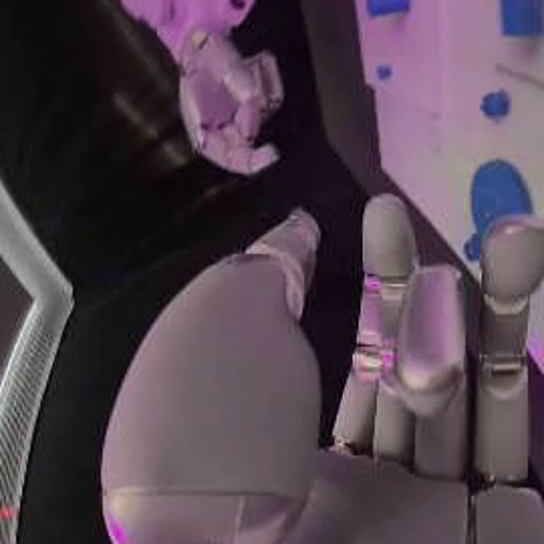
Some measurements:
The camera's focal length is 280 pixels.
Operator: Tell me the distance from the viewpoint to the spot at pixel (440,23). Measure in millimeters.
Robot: ~149 mm.
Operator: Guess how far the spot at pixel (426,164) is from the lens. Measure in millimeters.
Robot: ~251 mm.
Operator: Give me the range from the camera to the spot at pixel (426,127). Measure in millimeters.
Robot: ~228 mm.
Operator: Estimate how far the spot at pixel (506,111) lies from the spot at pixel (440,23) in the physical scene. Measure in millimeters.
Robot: ~77 mm.
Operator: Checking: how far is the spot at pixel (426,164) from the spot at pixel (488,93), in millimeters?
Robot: ~125 mm.
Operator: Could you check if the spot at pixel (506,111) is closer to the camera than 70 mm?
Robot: Nope.
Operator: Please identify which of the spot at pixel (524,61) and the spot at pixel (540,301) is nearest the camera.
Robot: The spot at pixel (524,61).
